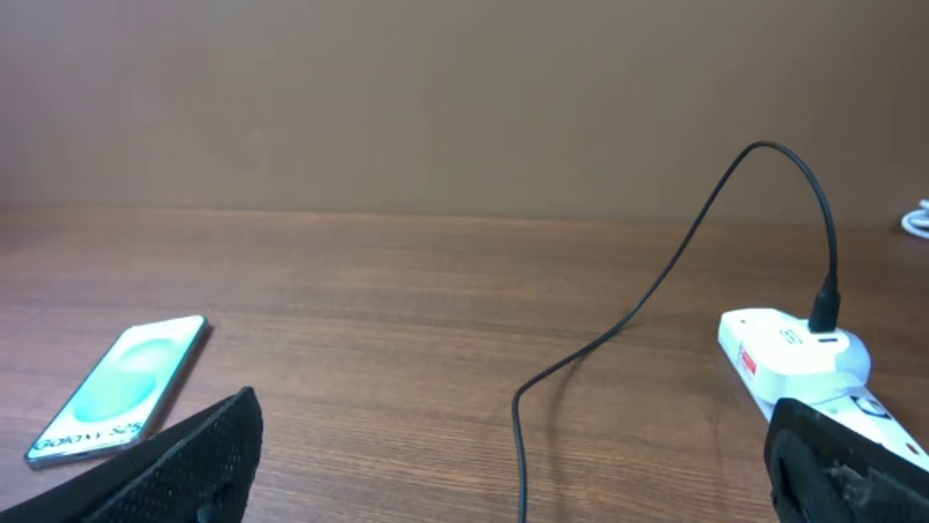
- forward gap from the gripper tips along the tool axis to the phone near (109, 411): 19.8 cm
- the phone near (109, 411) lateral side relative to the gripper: left
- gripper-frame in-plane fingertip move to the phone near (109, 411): left by 27.8 cm, down by 19.0 cm
